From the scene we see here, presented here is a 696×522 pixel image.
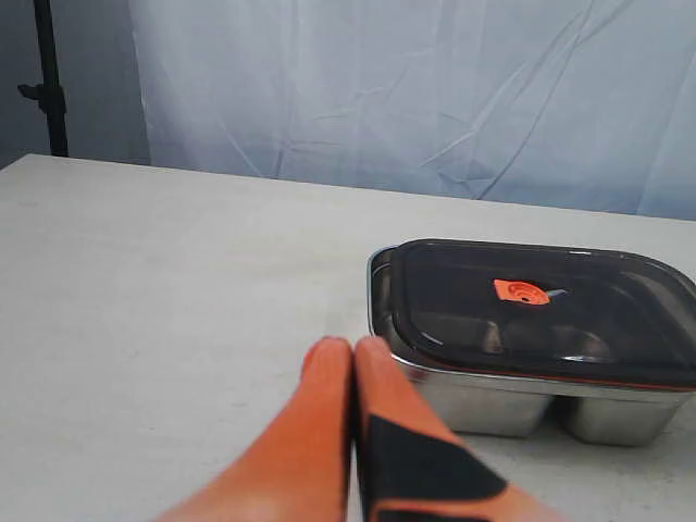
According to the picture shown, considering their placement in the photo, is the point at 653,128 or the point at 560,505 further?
the point at 653,128

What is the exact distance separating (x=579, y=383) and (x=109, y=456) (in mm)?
279

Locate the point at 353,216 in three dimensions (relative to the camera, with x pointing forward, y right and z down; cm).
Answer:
(61.9, 0.9, -2.3)

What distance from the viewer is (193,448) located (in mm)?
327

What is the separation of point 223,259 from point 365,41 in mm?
337

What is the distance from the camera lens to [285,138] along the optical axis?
0.737 metres

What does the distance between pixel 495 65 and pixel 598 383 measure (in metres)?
0.468

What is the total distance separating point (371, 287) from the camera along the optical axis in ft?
1.239

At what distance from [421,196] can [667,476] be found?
0.413 m

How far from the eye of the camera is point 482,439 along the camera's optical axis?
1.165ft

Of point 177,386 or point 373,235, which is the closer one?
point 177,386

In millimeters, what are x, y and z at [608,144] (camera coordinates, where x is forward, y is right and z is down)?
(712, 345, -122)

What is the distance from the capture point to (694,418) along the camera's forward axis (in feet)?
1.284

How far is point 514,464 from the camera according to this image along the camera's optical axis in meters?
0.340

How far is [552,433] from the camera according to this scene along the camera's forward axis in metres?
0.366

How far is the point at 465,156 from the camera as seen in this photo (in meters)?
0.730

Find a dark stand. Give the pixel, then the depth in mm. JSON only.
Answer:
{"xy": [46, 76], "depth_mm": 698}

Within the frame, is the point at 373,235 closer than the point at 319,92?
Yes

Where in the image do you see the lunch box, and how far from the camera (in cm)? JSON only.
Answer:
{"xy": [489, 402], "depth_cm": 34.2}
